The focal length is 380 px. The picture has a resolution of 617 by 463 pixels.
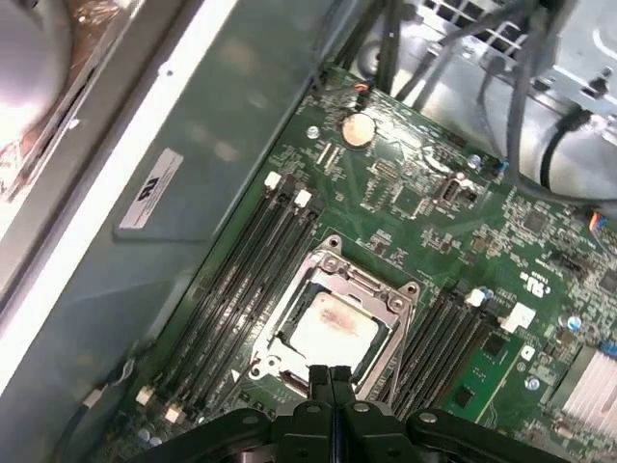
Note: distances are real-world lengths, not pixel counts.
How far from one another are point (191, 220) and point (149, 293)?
0.04 metres

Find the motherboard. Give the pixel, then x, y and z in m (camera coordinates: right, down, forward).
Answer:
(424, 193), at (0.073, -0.026, 0.236)

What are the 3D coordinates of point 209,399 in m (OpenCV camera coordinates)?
(-0.060, 0.102, 0.236)

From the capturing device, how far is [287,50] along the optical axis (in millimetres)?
175

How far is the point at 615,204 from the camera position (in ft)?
0.72

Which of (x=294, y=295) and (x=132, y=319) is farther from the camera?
(x=294, y=295)

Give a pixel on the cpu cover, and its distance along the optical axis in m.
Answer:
[397,307], 0.229 m

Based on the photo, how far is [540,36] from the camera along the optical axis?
165mm

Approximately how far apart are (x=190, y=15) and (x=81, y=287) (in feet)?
0.29

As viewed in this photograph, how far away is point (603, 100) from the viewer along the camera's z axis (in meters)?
0.16

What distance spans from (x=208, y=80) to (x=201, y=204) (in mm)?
72

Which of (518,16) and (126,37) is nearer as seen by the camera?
(126,37)

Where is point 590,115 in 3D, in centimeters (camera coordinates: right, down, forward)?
(17.8, -7.5, 23.6)

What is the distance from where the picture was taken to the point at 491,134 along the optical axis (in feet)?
0.81

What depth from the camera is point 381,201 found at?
0.24 metres

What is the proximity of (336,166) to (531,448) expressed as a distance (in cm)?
17.7

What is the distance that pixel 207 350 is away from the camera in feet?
0.77

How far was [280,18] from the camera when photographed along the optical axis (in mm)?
147

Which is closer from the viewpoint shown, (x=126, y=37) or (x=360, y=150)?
(x=126, y=37)
